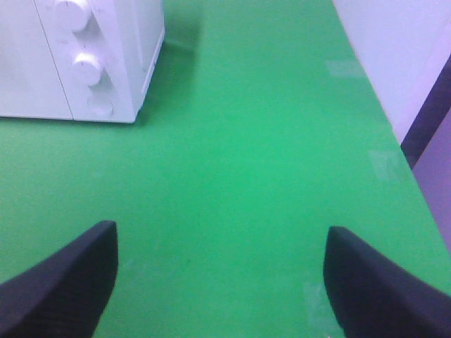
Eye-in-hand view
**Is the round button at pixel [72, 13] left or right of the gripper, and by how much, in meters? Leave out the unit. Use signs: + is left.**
0.163

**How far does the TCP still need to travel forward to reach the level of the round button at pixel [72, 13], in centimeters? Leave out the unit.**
32.9

